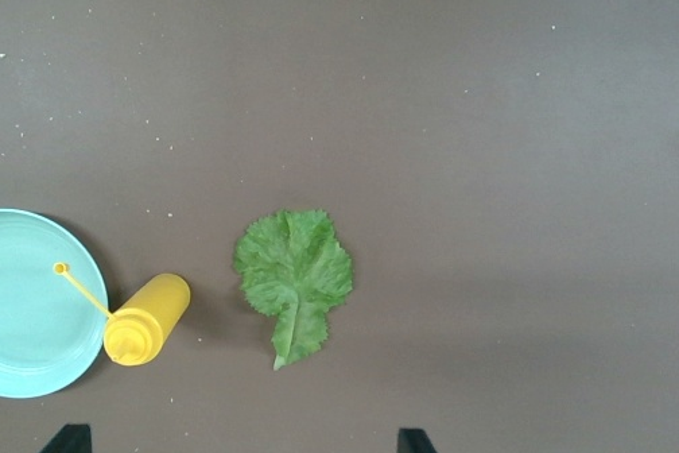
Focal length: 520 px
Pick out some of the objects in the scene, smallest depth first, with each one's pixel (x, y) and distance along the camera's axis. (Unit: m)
yellow squeeze bottle: [135, 333], 0.399 m
green leaf: [293, 267], 0.535 m

